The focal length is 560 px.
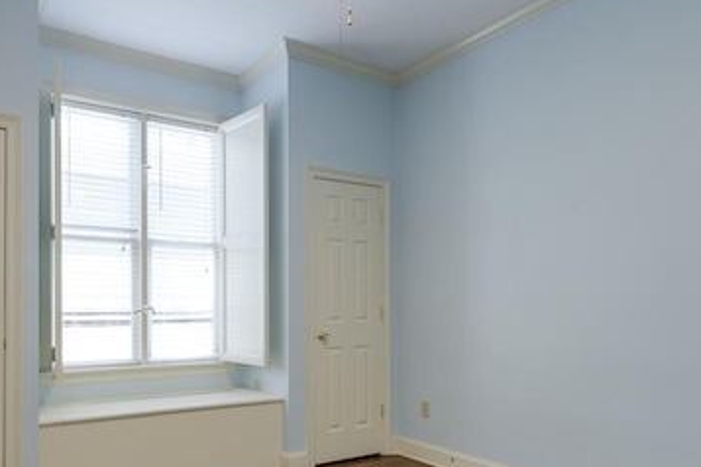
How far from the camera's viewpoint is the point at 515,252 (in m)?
3.51

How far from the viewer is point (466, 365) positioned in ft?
12.2

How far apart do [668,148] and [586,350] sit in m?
1.07

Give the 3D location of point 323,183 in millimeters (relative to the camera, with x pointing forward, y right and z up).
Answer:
(4022, -208, 332)

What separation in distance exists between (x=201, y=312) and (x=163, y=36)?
1872 millimetres

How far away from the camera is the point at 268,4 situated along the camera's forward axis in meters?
3.43

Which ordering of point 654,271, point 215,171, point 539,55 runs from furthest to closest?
point 215,171 > point 539,55 > point 654,271

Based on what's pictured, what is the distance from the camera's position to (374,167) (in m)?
4.32

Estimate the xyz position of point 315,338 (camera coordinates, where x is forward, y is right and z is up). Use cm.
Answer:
(382, -25, -74)

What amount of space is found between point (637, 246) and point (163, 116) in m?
3.06

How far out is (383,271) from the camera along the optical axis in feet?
14.1

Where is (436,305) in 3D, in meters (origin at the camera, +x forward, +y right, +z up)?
(3.96, 0.59, -0.52)

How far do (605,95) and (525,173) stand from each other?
22.7 inches

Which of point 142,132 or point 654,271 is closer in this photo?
point 654,271

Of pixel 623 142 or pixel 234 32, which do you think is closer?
pixel 623 142

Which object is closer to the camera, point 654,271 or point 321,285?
point 654,271

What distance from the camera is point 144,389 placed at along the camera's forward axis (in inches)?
143

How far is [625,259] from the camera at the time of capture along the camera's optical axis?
2969 millimetres

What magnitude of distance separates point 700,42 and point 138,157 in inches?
127

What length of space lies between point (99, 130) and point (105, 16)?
69cm

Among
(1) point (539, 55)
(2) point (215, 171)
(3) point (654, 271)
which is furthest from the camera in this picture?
(2) point (215, 171)

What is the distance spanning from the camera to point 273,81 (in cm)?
407

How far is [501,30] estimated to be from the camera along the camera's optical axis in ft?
12.3
